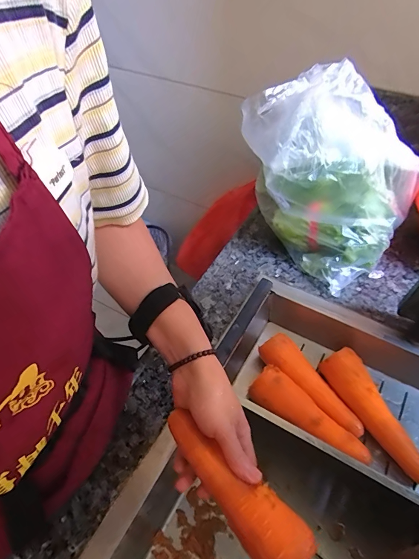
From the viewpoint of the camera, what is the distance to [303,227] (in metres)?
0.546

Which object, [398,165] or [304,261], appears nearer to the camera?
[398,165]

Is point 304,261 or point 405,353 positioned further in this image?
point 304,261

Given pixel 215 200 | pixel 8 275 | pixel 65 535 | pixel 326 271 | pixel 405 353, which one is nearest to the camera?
pixel 8 275

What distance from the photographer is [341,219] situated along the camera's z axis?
1.663 feet

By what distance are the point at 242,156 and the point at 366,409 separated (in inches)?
33.66

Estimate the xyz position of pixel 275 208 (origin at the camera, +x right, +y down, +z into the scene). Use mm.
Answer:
(105, -111, 573)

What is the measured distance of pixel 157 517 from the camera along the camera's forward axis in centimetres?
47.7

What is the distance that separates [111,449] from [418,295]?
425 millimetres

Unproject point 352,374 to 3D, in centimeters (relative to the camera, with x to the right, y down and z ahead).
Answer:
(19.0, 12.9, 46.0)

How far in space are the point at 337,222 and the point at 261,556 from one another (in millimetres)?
418

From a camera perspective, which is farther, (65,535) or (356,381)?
(356,381)

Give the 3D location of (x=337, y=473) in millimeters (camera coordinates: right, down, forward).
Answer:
(221, 336, 576)

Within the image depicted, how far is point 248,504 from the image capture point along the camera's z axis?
276mm

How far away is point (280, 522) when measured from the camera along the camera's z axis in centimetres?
27.3

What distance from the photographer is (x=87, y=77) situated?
245 millimetres

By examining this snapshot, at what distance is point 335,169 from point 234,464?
0.358 m

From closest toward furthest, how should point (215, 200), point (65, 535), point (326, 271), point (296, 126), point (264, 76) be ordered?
point (65, 535), point (296, 126), point (326, 271), point (264, 76), point (215, 200)

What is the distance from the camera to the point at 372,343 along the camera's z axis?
0.497 meters

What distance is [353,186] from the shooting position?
0.449 meters

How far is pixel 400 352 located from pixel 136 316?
1.219 feet

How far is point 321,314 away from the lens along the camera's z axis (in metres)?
0.516

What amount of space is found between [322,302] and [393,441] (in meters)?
0.205
